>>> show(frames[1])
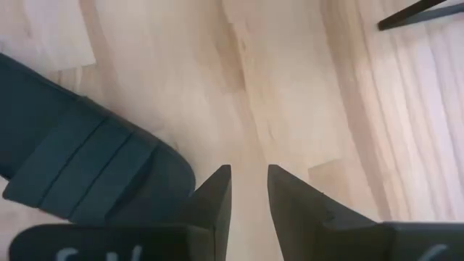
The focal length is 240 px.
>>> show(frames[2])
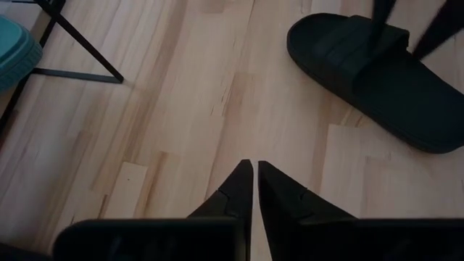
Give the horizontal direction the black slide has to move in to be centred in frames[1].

right

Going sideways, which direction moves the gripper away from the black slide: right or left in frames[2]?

left

